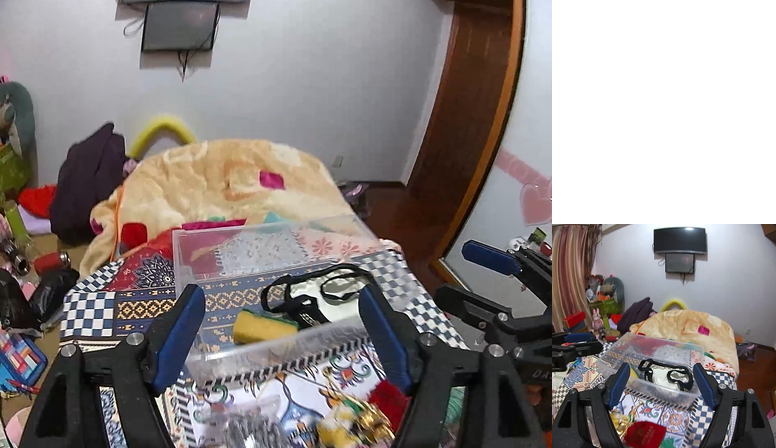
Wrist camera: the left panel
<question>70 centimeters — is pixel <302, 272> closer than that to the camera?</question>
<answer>Yes</answer>
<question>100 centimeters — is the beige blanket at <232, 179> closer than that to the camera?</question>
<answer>Yes</answer>
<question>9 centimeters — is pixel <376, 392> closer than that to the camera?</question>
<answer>No</answer>
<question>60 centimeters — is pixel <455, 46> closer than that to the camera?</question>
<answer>No</answer>
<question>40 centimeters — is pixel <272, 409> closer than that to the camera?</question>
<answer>Yes</answer>
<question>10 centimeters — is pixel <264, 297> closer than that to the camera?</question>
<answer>No</answer>
